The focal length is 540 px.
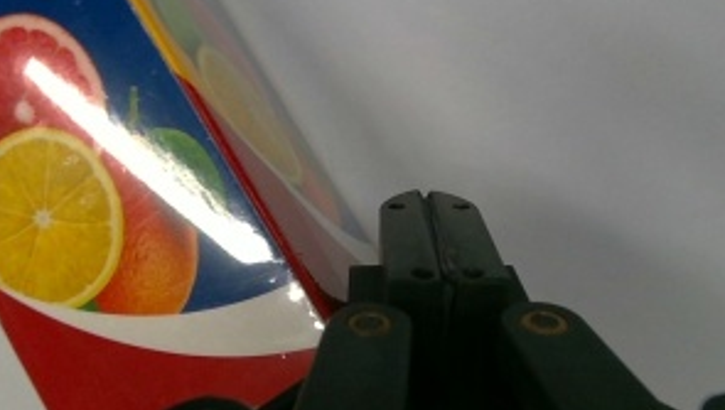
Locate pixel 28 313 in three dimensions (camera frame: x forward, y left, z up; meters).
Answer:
(0.123, 0.076, -0.025)

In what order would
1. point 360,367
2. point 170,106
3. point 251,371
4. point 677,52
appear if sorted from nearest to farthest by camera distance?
1. point 360,367
2. point 251,371
3. point 170,106
4. point 677,52

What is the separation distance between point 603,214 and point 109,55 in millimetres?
131

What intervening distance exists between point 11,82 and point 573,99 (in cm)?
14.0

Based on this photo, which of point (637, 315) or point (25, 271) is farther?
point (637, 315)

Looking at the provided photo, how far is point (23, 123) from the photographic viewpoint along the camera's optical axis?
0.120 metres

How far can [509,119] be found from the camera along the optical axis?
15.1cm

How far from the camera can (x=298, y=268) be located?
0.300 ft

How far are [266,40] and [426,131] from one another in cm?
5.5

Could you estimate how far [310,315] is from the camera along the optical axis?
91 mm

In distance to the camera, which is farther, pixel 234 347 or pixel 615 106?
pixel 615 106

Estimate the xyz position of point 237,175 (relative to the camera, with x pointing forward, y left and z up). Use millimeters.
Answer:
(114, 26, 6)

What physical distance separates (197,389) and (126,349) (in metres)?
0.017

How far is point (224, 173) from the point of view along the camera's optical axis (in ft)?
0.375

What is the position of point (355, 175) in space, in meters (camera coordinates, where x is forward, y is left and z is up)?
(0.159, 0.002, 0.009)

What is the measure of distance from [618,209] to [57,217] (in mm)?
142

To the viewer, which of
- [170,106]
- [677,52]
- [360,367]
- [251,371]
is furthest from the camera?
[677,52]

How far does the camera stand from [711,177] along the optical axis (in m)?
0.143

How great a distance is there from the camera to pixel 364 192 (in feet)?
0.520

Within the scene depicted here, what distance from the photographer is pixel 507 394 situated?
75mm

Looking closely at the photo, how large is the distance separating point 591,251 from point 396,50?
0.080 m

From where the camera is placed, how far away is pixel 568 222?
5.88 inches

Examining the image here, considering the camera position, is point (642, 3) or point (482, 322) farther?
point (642, 3)
